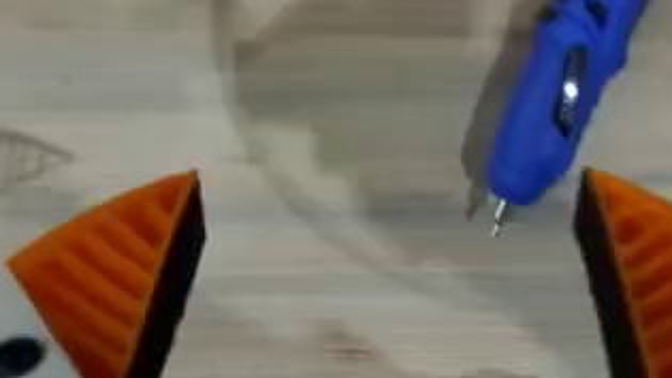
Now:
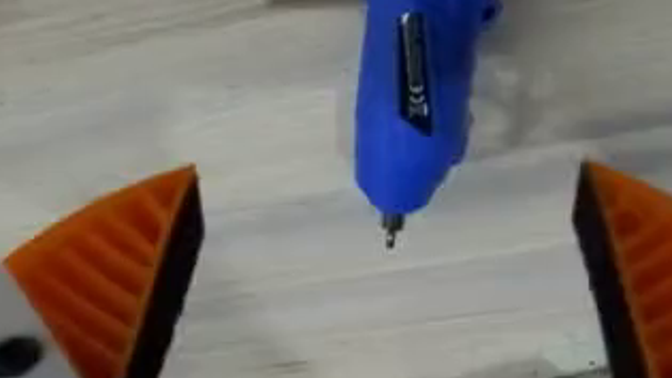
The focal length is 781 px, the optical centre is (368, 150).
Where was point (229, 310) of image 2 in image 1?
[319, 289]
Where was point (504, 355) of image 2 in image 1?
[534, 370]
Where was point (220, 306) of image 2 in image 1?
[313, 283]
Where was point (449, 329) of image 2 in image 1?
[497, 337]
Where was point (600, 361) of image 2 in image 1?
out of view
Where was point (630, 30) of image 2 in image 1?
out of view
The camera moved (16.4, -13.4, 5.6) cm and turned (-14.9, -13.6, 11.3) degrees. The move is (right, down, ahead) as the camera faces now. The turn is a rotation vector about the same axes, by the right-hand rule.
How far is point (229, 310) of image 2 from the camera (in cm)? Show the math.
In image 1: (319, 289)
Lens distortion: small
Without the rotation = (319, 289) rotated by (14.9, 13.6, -11.3) degrees = (513, 74)
Parallax in x = 513 - 229 = 284 px
Pixels from centre = 513 - 368 = 145 px
Depth = (focal length · move right - pixels from centre · move ahead) / parallax = (781 · 16.4 - 145 · 5.6) / 284 = (12808.4 - 812) / 284 = 11996.4 / 284 = 42.2 cm
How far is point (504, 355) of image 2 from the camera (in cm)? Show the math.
In image 1: (534, 370)
Lens distortion: small
Without the rotation = (534, 370) rotated by (14.9, 13.6, -11.3) degrees = (755, 114)
Parallax in x = 755 - 504 = 251 px
Pixels from centre = 755 - 368 = 387 px
Depth = (focal length · move right - pixels from centre · move ahead) / parallax = (781 · 16.4 - 387 · 5.6) / 251 = (12808.4 - 2167.2) / 251 = 10641.2 / 251 = 42.4 cm
